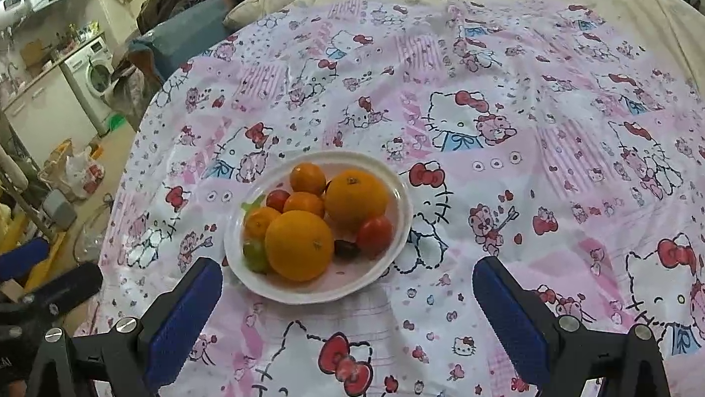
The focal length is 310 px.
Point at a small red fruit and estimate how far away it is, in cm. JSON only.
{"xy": [374, 236], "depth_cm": 27.4}
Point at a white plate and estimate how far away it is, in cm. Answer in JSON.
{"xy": [344, 278], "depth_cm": 27.2}
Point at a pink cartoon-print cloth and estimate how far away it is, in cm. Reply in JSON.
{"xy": [542, 144], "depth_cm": 30.5}
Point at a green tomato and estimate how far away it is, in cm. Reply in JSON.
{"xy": [255, 258], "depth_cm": 27.6}
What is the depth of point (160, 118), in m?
0.503
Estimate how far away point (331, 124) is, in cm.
42.4
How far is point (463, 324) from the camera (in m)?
0.207
